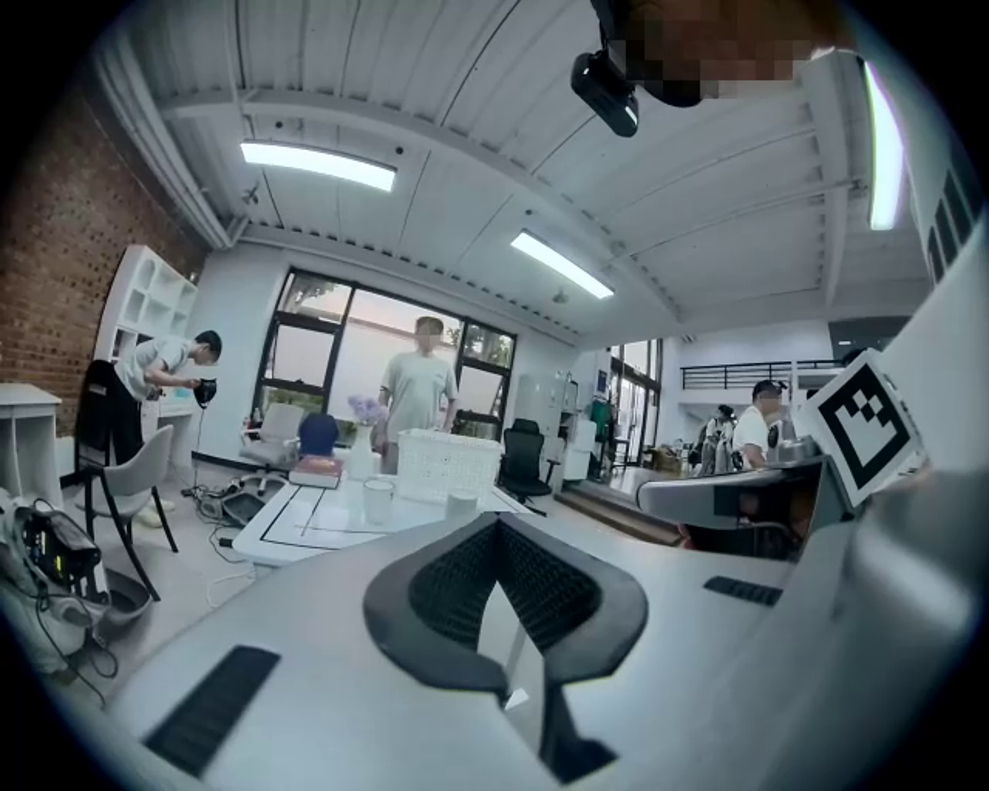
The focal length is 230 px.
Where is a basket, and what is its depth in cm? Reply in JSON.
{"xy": [448, 462], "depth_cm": 71.5}
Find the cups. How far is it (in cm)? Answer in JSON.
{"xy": [379, 496], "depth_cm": 50.9}
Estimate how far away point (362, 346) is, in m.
2.803
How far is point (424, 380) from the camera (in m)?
1.575
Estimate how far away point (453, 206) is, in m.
1.726
